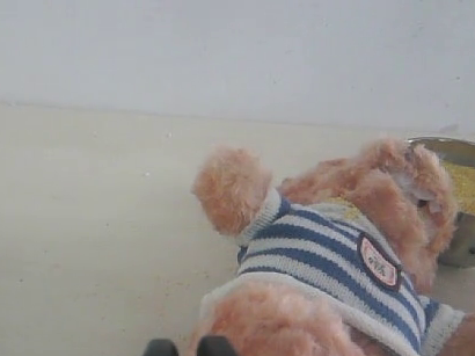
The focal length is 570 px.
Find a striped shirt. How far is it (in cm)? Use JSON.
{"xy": [323, 248], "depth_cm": 29.9}
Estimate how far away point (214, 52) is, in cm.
63.1
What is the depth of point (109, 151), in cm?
59.0
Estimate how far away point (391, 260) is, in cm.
32.7
